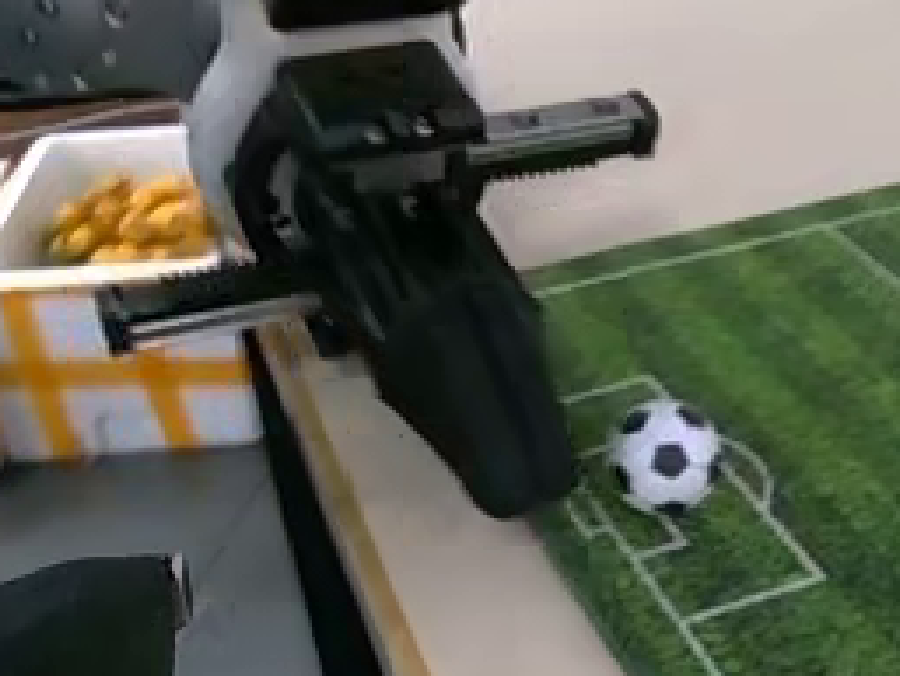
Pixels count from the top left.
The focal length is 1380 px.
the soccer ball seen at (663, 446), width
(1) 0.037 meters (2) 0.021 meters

(2) 0.021 meters

